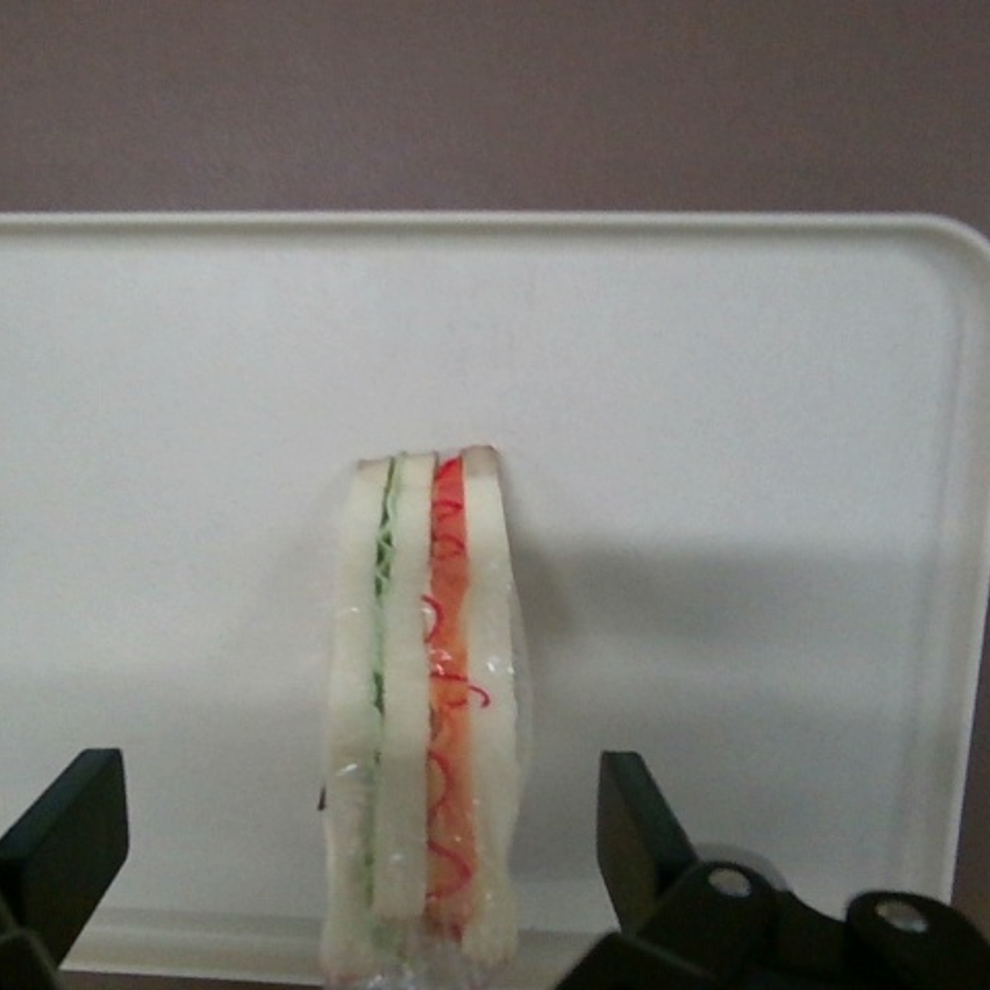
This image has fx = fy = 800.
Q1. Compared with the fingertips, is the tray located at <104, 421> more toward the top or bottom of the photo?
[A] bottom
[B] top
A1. B

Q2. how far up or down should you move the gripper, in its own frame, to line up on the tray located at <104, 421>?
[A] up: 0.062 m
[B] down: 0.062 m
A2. A

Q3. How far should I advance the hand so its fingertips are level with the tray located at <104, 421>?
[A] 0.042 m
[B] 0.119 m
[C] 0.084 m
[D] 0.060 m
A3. B

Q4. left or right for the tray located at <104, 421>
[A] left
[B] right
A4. A

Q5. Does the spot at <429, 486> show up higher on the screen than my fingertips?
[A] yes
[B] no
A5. A

